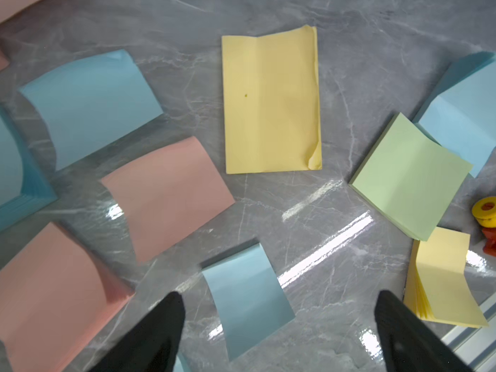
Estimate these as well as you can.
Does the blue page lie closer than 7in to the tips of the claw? Yes
